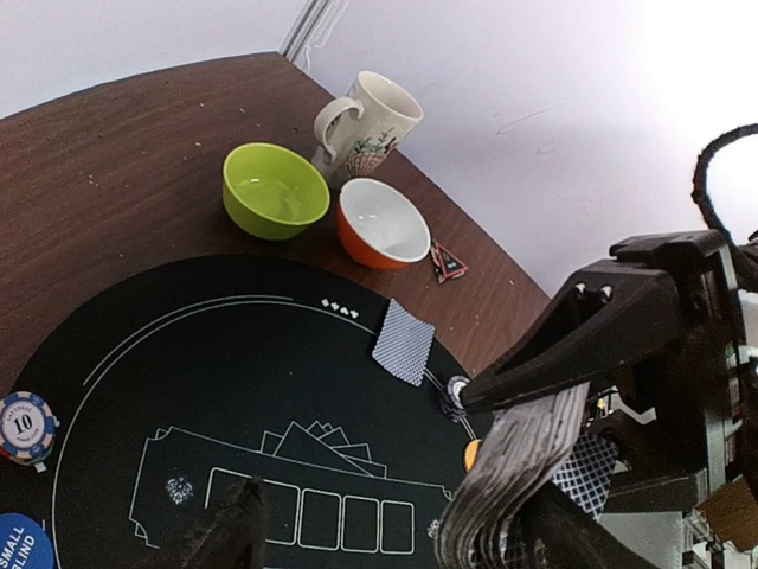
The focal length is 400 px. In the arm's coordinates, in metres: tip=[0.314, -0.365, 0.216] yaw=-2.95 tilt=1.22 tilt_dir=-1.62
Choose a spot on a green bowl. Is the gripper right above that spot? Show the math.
Green bowl: at (275, 190)
Going straight down, the gripper lands at: (233, 538)
Offset right in the image ≈ -0.042 m (as if seen from straight overhead; perspective puts the point's pixel right of the landing spot)
Offset up in the image ≈ 0.332 m
Image right, in the arm's axes = (cos(yaw), sin(yaw)) = (cos(-2.95), sin(-2.95)) = (-0.982, -0.190)
Image up, in the arm's axes = (-sin(yaw), cos(yaw)) = (0.190, -0.982)
Move = offset right × image right + offset up × image up = -0.042 × (-0.982, -0.190) + 0.332 × (0.190, -0.982) = (0.104, -0.318) m
Goal = tip + move = (0.314, -0.365) + (0.104, -0.318) = (0.418, -0.683) m
Length of the move = √(0.104² + (-0.318)²) = 0.335 m
Lined up (within 0.02 m)? 0.335 ≥ 0.02, so no
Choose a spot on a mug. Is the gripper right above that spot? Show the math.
Mug: at (361, 125)
Going straight down, the gripper lands at: (233, 538)
Offset right in the image ≈ 0.012 m
Offset up in the image ≈ 0.395 m
Image right, in the arm's axes = (cos(yaw), sin(yaw)) = (cos(-2.95), sin(-2.95)) = (-0.982, -0.190)
Image up, in the arm's axes = (-sin(yaw), cos(yaw)) = (0.190, -0.982)
Move = offset right × image right + offset up × image up = 0.012 × (-0.982, -0.190) + 0.395 × (0.190, -0.982) = (0.063, -0.390) m
Goal = tip + move = (0.314, -0.365) + (0.063, -0.390) = (0.377, -0.755) m
Length of the move = √(0.063² + (-0.390)²) = 0.395 m
Lined up (within 0.02 m)? 0.395 ≥ 0.02, so no
